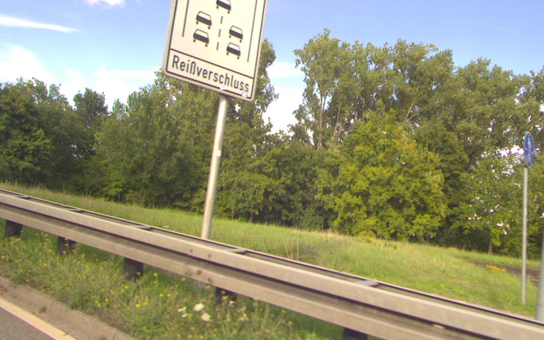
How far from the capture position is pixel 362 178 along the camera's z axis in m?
44.0

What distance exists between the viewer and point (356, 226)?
43997 mm

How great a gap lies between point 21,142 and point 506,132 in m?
61.7

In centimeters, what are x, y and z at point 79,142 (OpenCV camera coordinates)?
(-2276, -305, 5457)

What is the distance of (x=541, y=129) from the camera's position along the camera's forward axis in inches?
2465

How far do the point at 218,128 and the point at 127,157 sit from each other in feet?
37.1

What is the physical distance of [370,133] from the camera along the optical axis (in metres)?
44.8

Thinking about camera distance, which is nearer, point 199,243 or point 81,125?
point 199,243

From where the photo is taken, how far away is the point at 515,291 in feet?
26.1

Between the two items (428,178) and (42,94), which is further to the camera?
(42,94)

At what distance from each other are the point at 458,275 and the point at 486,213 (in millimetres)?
44052

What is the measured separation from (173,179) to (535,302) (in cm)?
4849

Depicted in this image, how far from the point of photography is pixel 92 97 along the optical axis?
6239 centimetres

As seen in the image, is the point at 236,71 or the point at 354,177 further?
the point at 354,177

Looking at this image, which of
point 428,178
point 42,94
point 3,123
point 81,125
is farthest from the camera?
point 81,125

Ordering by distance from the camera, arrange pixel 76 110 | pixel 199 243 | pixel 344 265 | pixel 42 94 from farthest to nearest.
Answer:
pixel 76 110 > pixel 42 94 > pixel 199 243 > pixel 344 265

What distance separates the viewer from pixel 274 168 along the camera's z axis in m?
46.4

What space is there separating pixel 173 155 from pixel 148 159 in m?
2.54

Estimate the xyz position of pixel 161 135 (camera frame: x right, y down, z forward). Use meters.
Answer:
(-11.29, -3.36, 46.54)

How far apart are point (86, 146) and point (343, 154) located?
1217 inches

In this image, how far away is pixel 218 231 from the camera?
1101 cm

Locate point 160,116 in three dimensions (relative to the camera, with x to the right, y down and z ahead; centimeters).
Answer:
(-1183, -550, 4865)

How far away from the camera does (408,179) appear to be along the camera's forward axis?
4265 centimetres
